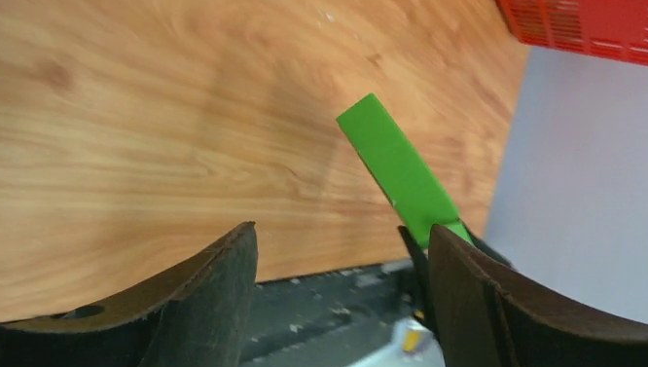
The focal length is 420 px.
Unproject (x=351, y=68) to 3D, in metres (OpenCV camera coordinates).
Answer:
(0.024, -0.098, 0.358)

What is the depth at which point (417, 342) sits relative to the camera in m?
0.631

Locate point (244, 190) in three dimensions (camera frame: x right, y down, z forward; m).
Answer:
(-0.055, 0.005, 0.296)

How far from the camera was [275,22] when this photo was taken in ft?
0.926

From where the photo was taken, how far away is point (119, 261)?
236mm

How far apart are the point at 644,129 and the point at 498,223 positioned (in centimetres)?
30.3

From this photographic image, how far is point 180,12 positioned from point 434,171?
0.397 meters

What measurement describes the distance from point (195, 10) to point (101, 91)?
0.068 m

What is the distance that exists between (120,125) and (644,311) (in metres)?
0.839

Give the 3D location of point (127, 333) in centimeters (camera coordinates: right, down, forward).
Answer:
(-2.8, 2.2, 6.2)

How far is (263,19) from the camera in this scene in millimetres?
274

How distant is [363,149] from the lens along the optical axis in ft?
0.772

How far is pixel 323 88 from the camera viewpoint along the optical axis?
1.103ft

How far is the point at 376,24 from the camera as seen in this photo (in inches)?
14.58

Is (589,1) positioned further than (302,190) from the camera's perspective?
Yes

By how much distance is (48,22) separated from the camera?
0.608 ft

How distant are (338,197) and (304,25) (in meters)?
0.153

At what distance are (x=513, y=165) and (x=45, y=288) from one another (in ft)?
2.660

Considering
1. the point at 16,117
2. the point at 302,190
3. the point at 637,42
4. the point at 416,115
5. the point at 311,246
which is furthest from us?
the point at 637,42

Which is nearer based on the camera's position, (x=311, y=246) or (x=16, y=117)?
(x=16, y=117)

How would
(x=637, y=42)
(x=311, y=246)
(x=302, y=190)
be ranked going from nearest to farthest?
(x=302, y=190)
(x=311, y=246)
(x=637, y=42)

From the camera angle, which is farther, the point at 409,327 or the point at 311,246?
the point at 409,327

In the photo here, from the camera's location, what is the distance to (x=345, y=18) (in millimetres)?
337
